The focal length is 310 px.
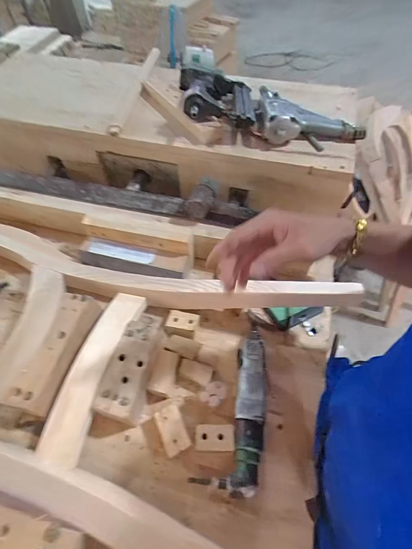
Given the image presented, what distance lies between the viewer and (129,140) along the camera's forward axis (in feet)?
2.29

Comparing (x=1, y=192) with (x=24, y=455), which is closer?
(x=24, y=455)

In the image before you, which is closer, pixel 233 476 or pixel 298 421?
pixel 233 476

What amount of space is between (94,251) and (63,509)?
0.42 meters

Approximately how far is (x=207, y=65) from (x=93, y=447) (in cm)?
182.7

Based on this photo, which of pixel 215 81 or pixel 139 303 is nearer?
pixel 139 303

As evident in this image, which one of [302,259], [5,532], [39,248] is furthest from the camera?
[39,248]

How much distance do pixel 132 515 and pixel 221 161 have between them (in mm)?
611

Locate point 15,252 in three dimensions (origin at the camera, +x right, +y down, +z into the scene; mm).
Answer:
(-401, -47, 656)

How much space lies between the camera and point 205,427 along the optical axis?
1.531 ft

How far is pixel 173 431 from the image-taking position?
0.46m

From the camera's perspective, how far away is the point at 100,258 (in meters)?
0.63

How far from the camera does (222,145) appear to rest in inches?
25.79

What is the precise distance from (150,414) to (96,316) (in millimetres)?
196

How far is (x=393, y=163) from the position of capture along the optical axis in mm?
1204

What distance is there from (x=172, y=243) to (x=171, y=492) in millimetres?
404

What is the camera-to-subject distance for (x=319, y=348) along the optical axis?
555 mm

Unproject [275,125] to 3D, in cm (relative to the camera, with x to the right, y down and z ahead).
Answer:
(13.5, -29.2, 61.0)

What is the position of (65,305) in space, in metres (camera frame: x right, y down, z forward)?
(-0.253, 0.055, 0.561)

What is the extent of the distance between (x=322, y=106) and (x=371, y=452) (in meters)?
0.78

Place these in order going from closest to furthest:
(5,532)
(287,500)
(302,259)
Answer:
1. (302,259)
2. (5,532)
3. (287,500)

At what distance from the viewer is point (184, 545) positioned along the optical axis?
13.52 inches

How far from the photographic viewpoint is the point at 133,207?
656 mm
